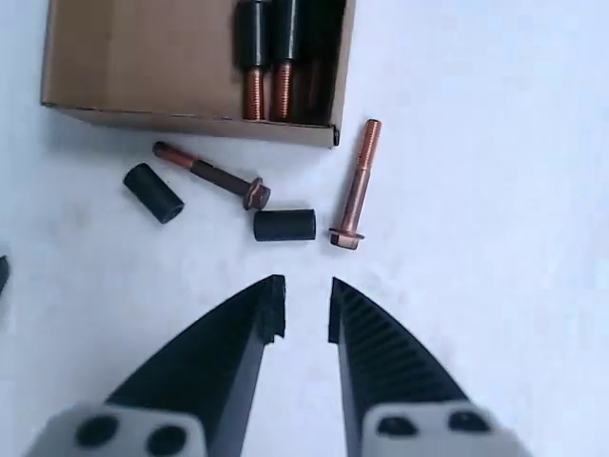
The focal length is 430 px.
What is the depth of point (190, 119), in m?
0.217
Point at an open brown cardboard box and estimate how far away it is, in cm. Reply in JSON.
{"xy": [144, 56], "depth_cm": 26.3}
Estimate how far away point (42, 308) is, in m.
0.269
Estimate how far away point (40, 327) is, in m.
0.269
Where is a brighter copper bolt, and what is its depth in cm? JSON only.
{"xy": [356, 182], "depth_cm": 24.7}
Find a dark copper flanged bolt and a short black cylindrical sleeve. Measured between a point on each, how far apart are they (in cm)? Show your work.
Dark copper flanged bolt: at (206, 174), depth ≈ 25.1 cm
Short black cylindrical sleeve: at (152, 192), depth ≈ 24.8 cm
Offset across the image ≈ 3.2 cm
Depth offset = 25.1 - 24.8 = 0.3 cm
Straight-line distance = sqrt(offset across the image^2 + depth offset^2) = sqrt(3.2^2 + 0.3^2) = 3.2 cm
